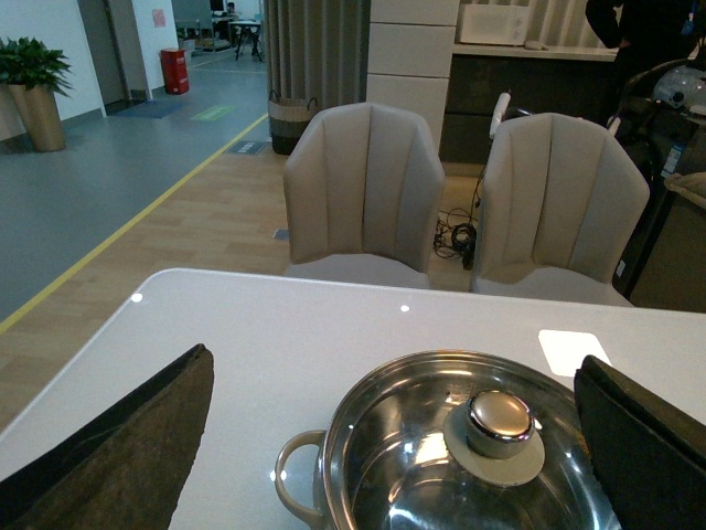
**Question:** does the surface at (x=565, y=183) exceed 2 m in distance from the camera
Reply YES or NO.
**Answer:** NO

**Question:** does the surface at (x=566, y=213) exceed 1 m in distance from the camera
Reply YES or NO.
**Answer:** YES

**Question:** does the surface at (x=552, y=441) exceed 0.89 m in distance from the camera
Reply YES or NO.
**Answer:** NO

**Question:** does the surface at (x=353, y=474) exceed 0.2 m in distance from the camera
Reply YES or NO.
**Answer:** YES

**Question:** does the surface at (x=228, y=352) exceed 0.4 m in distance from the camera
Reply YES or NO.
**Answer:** YES

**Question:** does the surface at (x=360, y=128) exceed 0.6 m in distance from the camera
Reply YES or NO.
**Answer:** YES

